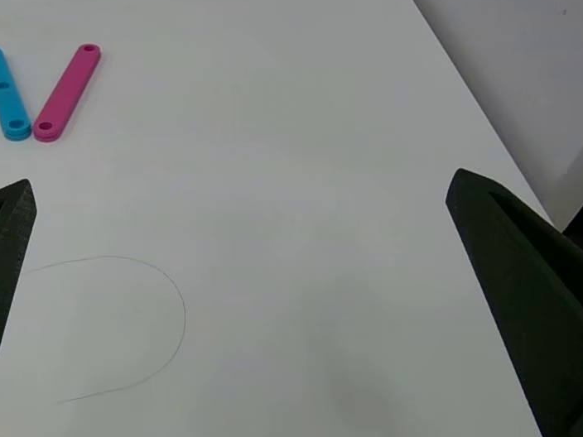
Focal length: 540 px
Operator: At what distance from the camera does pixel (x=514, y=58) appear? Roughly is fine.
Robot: 47 cm from the camera.
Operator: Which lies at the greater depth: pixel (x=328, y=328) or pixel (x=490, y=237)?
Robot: Pixel (x=328, y=328), I'd say.
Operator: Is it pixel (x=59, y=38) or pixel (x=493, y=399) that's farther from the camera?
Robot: Pixel (x=59, y=38) is deeper.
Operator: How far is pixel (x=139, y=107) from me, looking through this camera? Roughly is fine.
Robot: The camera is 38 cm from pixel (x=139, y=107).
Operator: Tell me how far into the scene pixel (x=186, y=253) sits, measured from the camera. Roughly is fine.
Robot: 29 cm, roughly.
